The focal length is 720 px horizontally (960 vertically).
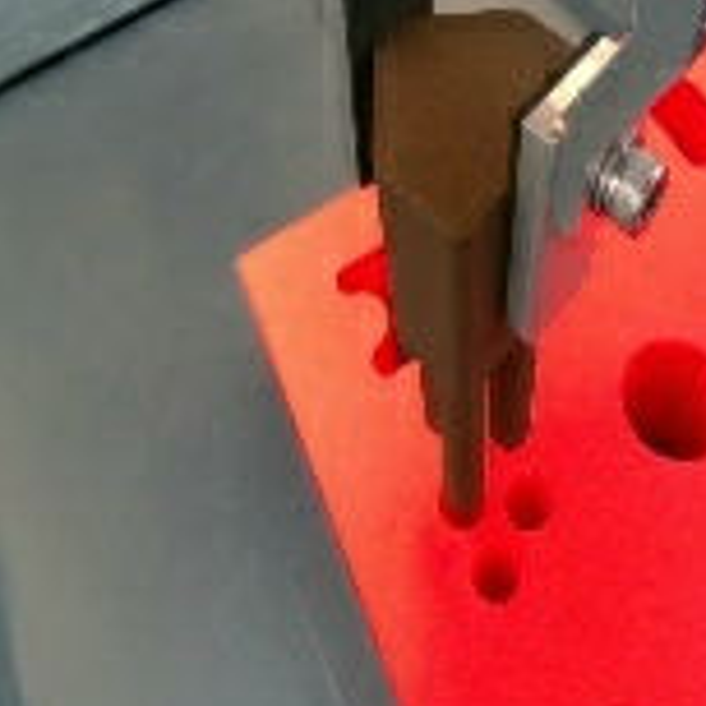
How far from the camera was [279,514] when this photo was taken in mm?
286

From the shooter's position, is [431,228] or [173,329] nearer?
[431,228]

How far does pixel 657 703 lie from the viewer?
18.7cm

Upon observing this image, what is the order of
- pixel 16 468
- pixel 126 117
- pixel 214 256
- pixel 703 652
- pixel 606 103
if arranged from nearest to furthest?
1. pixel 606 103
2. pixel 703 652
3. pixel 16 468
4. pixel 214 256
5. pixel 126 117

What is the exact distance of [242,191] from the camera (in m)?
0.37

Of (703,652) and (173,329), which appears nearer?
(703,652)

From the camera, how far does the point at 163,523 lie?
0.962ft

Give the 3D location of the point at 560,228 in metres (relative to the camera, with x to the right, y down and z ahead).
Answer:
(0.035, -0.016, 0.118)

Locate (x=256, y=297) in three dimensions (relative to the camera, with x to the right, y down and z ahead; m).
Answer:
(-0.035, -0.015, 0.272)

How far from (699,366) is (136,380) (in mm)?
232

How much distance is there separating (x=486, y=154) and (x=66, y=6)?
1.261 ft

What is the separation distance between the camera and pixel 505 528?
21.7cm

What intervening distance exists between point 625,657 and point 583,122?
0.13 meters

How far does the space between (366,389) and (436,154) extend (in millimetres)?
130

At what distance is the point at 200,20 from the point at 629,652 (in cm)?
36.0

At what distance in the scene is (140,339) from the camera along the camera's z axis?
0.34 m

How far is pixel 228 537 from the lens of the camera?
0.937ft

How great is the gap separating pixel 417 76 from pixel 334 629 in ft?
0.57

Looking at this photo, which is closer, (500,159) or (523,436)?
(500,159)

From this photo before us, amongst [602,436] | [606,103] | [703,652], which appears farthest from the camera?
[602,436]

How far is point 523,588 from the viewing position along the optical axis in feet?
0.68

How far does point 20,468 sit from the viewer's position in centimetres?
31.6

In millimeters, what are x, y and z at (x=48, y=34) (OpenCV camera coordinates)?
(-174, -137, 430)
